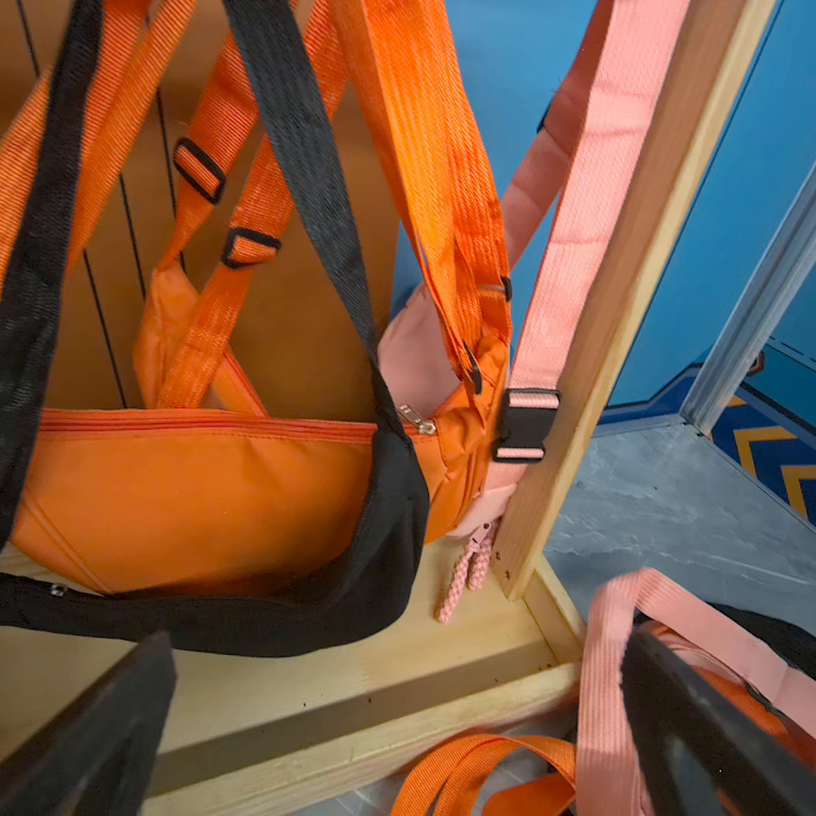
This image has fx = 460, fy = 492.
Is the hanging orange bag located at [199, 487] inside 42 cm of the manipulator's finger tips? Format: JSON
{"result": true}

